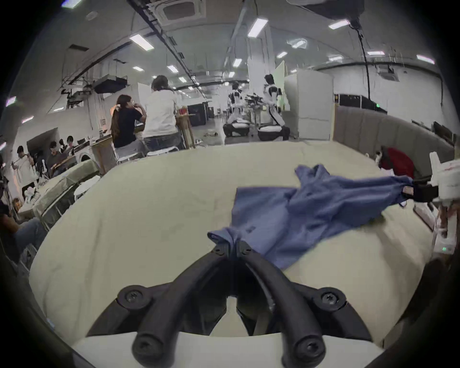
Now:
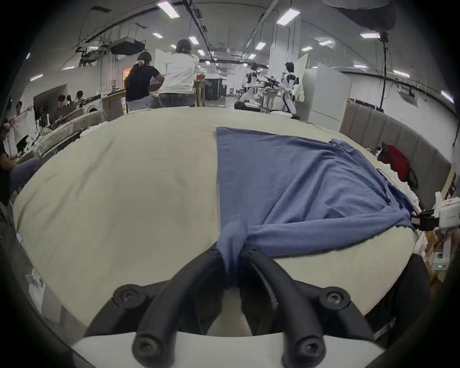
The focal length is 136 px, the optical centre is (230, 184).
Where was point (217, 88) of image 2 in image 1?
[204, 112]
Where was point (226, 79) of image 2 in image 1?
[211, 101]
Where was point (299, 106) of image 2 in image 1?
[286, 116]
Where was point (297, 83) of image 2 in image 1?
[279, 93]
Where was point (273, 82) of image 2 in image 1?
[256, 98]
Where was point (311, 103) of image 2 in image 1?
[297, 110]
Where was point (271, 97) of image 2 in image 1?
[257, 113]
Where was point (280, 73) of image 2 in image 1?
[262, 86]
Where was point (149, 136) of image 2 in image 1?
[132, 221]
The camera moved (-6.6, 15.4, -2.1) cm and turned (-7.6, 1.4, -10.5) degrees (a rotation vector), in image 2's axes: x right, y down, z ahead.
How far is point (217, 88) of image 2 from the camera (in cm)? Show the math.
Match in image 1: (204, 112)
Lens distortion: too large to triangulate
Estimated depth ≈ 584.5 cm
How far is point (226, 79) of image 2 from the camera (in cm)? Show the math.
Match in image 1: (211, 101)
Lens distortion: too large to triangulate
Estimated depth ≈ 561.5 cm
